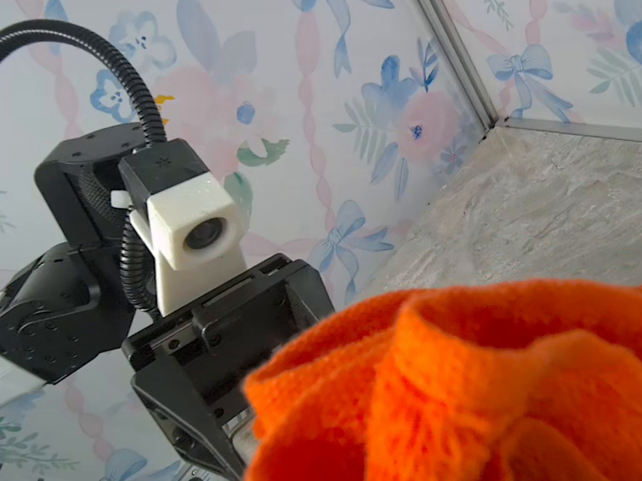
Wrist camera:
Q: Is the surface at (x=194, y=208) less than 30 cm from the camera?
A: yep
Q: Tell me the distance from the viewpoint to the surface at (x=80, y=153). (Unit: cm) Answer in a sentence.
A: The camera is 28 cm from the surface at (x=80, y=153).
Q: Camera-to-surface at (x=262, y=84) range? (Unit: cm) Tell me briefly.
A: 72 cm, roughly.
Q: The surface at (x=555, y=58) vs the surface at (x=244, y=273): is the first one farther from the camera?
A: yep
Q: Report the depth value at the surface at (x=575, y=221). (Unit: cm) Answer in a sentence.
A: It's 56 cm away.
Q: What is the depth value of the surface at (x=265, y=20)? (Unit: cm) Tell me briefly.
A: Roughly 70 cm.
Q: I need the actual distance from the surface at (x=555, y=58) to the surface at (x=575, y=221), not the on-screen one. (Unit: cm) Answer in a sentence.
A: I'd say 25 cm.
